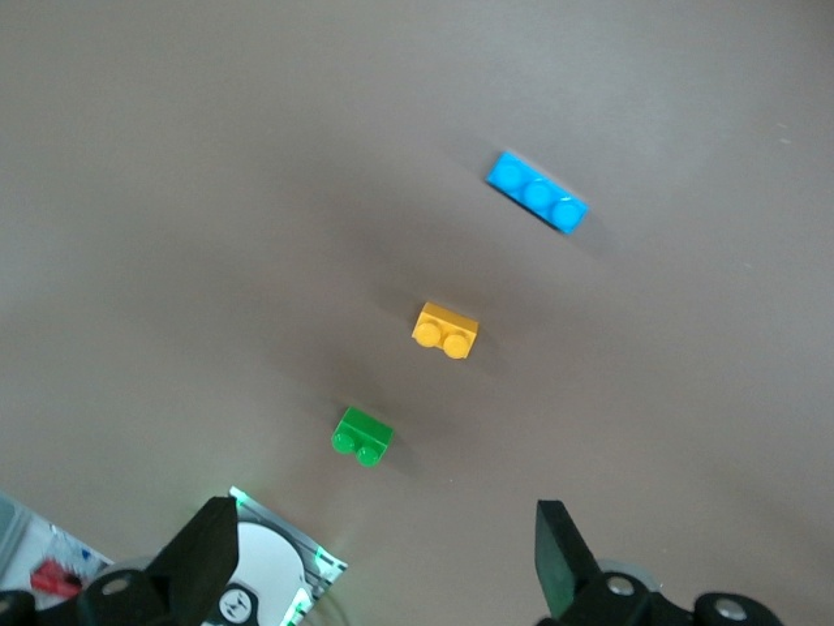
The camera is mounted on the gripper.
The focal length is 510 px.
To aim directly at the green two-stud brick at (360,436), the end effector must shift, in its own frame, down.
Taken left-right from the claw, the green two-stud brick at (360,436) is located 61 millimeters to the left.
